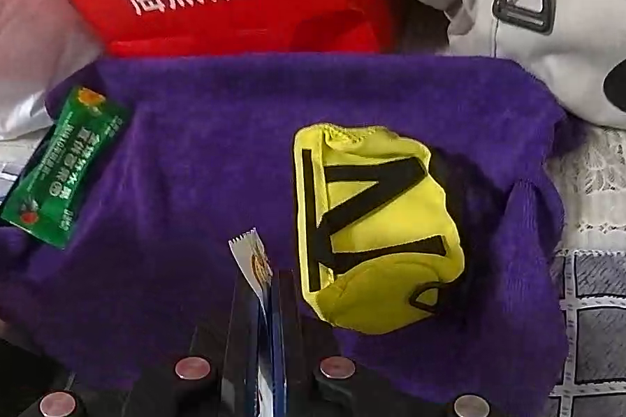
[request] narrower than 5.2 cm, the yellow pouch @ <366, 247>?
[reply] No
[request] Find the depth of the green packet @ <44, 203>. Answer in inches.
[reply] 11.2 in
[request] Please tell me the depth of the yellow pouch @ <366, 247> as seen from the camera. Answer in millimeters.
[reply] 189 mm
